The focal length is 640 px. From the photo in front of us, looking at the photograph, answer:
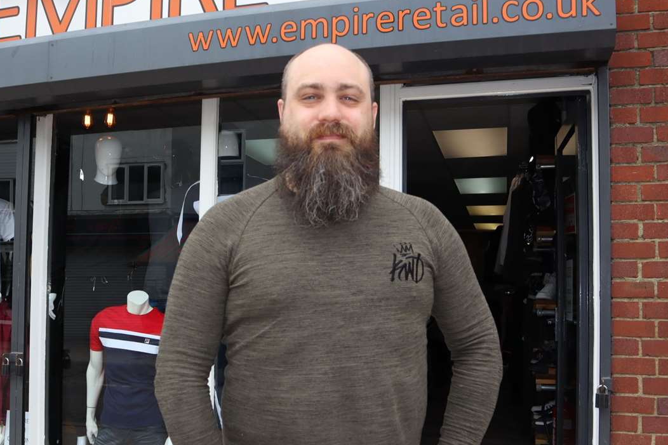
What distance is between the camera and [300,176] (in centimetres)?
145

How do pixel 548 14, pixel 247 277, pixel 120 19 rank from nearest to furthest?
pixel 247 277 < pixel 548 14 < pixel 120 19

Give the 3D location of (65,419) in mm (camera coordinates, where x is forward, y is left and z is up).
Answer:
(4056, 1793, -1311)

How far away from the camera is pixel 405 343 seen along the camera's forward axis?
1445 millimetres

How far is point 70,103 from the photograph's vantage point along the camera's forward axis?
153 inches

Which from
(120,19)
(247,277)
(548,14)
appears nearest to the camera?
(247,277)

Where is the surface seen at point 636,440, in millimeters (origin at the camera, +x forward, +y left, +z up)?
(3039, -1411, -1026)

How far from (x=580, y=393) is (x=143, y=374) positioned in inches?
101

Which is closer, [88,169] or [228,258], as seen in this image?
[228,258]

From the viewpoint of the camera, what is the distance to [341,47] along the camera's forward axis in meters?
1.49

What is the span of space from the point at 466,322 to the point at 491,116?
4.60m

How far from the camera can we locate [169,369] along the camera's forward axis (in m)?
1.36

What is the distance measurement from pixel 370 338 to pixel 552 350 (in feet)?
13.0

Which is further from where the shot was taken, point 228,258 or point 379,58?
point 379,58

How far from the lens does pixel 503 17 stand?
3.01 metres

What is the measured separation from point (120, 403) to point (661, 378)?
309 cm

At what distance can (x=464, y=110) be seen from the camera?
571 cm

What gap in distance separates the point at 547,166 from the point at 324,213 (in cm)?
357

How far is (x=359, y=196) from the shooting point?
1.44m

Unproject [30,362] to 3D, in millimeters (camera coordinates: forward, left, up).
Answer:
(3914, 1948, -899)

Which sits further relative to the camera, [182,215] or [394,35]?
[182,215]

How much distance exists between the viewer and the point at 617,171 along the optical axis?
317 centimetres

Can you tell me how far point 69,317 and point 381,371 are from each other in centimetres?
330
